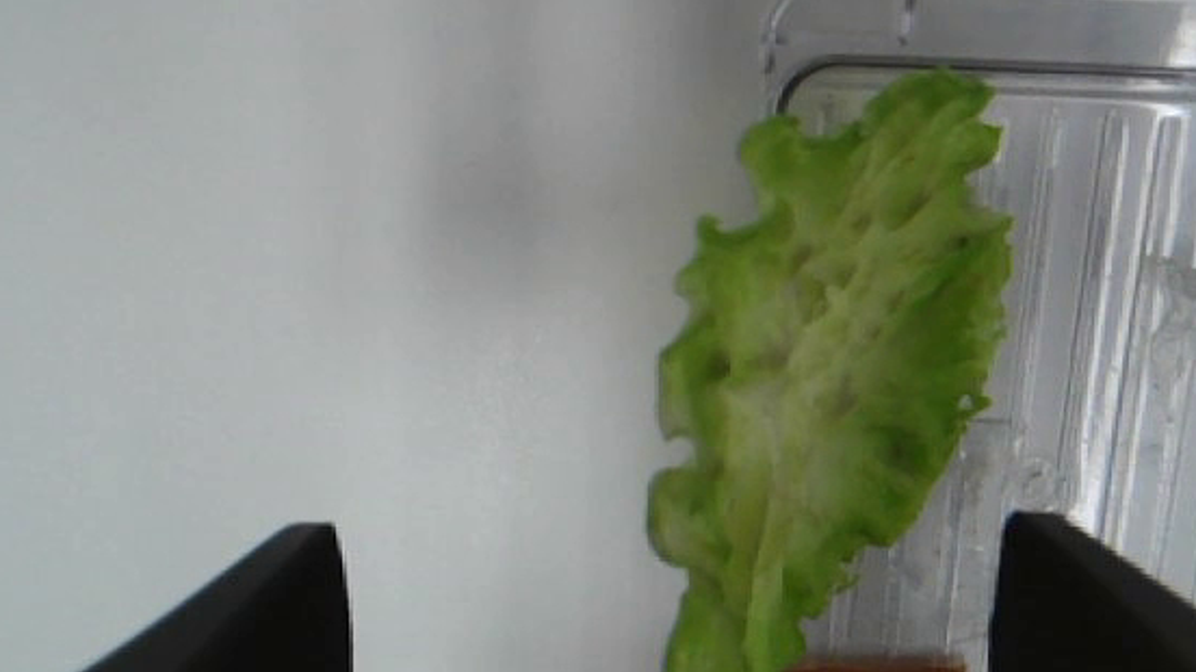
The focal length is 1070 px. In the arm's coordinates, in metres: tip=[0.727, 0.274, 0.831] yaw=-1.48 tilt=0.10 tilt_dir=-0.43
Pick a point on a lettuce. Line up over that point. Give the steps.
Lettuce: at (824, 371)
Going straight down, the gripper lands at: (659, 534)
Error right in the picture ≈ 0.031 m
Error up in the picture ≈ 0.004 m
Picture right, in the arm's axes = (cos(yaw), sin(yaw)) = (cos(-1.48), sin(-1.48)) = (0.091, -0.996)
Picture up, in the arm's axes = (-sin(yaw), cos(yaw)) = (0.996, 0.091)
Move = error right * picture right + error up * picture up = 0.031 * (0.091, -0.996) + 0.004 * (0.996, 0.091) = (0.007, -0.031) m
Goal = tip + move = (0.727, 0.274) + (0.007, -0.031) = (0.734, 0.243) m
Distance to move = sqrt(0.007^2 + (-0.031)^2) = 0.032 m
Already lined up (within 0.02 m)? 0.032 >= 0.02, so no
